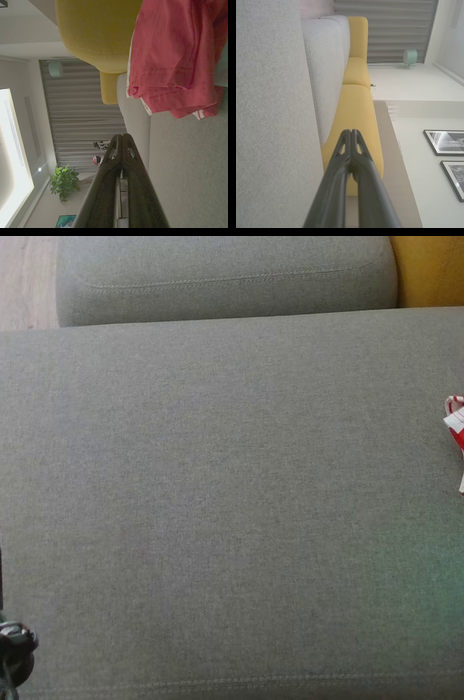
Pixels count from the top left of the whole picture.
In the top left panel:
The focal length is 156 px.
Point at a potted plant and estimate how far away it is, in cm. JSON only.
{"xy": [63, 181], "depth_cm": 348.5}
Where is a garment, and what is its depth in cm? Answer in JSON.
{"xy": [177, 57], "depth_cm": 13.4}
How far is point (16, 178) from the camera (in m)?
3.15
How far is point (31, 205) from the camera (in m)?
3.38
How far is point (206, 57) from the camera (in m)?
0.12
